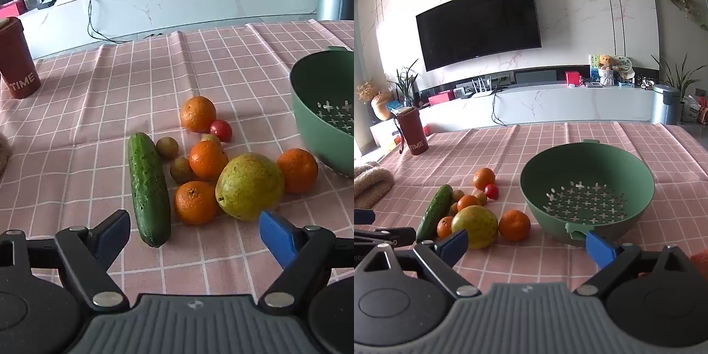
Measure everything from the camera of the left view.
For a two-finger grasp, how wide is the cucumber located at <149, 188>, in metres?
0.036 metres.

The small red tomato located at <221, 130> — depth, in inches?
13.8 inches.

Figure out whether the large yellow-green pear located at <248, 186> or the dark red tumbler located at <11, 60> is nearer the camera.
The large yellow-green pear.

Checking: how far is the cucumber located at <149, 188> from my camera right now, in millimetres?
277 millimetres.

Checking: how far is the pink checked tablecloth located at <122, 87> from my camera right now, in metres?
0.484 metres.

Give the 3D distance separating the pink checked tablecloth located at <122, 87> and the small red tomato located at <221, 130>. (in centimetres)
22.0 centimetres.

